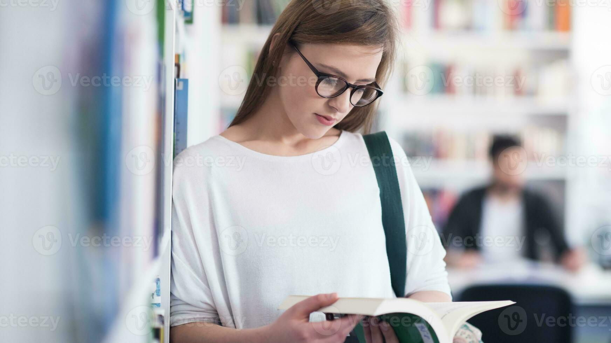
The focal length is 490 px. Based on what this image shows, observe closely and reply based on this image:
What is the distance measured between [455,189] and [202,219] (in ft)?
9.35

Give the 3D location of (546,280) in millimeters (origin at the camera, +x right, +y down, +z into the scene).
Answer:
(1381, 627, 2793)

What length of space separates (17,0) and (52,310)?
28cm

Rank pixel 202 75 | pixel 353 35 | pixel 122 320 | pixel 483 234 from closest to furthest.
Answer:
1. pixel 122 320
2. pixel 353 35
3. pixel 202 75
4. pixel 483 234

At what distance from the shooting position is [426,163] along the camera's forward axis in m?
3.42

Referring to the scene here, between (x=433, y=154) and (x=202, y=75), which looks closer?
(x=202, y=75)

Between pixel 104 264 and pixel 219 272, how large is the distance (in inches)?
17.7

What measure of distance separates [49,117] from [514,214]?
308 cm

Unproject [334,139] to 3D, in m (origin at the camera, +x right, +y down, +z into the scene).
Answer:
(0.07, -0.08, 1.14)

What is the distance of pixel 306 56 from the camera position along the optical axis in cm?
98

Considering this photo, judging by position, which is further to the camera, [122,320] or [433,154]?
[433,154]

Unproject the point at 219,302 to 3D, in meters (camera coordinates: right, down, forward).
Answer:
(-0.17, 0.26, 0.96)

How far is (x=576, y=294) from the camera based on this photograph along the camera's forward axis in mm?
3033

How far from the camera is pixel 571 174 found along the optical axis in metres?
3.36

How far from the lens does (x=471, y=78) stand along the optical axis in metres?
3.37

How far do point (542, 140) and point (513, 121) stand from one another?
0.26 meters

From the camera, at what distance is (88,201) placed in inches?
19.4

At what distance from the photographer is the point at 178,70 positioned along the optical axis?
1131 millimetres

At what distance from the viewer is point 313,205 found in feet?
3.34

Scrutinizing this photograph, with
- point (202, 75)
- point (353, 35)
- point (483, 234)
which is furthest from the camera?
point (483, 234)

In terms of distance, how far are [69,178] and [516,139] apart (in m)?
3.13

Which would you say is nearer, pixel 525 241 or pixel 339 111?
pixel 339 111

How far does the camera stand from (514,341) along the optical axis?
199 cm
